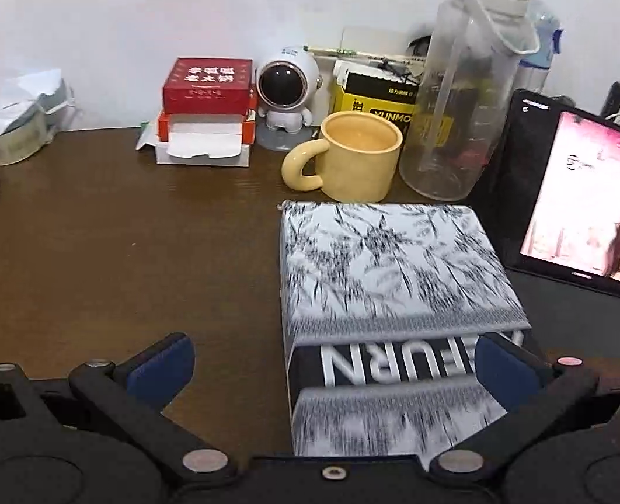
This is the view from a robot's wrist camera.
Given 900 mm, is the spot at pixel (614,196) nearer the camera than that?
yes

Work out how far the spot at pixel (23,253) is from the camera's viewpoint. No need to be exact.
Along the camera's viewing axis, the spot at pixel (23,253) is 387 mm out.

Which is nearer to us in this shot, the spot at pixel (281,406) or the spot at pixel (377,330)?
From the camera's viewpoint, the closer of the spot at pixel (281,406) and the spot at pixel (377,330) is the spot at pixel (377,330).

Depth estimate for the spot at pixel (56,187), please. No need to be exact.
The camera sees the spot at pixel (56,187) at a depth of 464 mm.

I need to know if the spot at pixel (517,17) is closer than 260 mm to the camera.
no

Estimate, in the real 3D scene, the distance from the spot at pixel (517,17) to the spot at pixel (614,196). No need to be exact.
A straight line from the spot at pixel (517,17) to the spot at pixel (614,196) would be 218 mm long.

Range to the spot at pixel (188,277)? No need to be exact.
The spot at pixel (188,277) lies at roughly 395 mm from the camera.

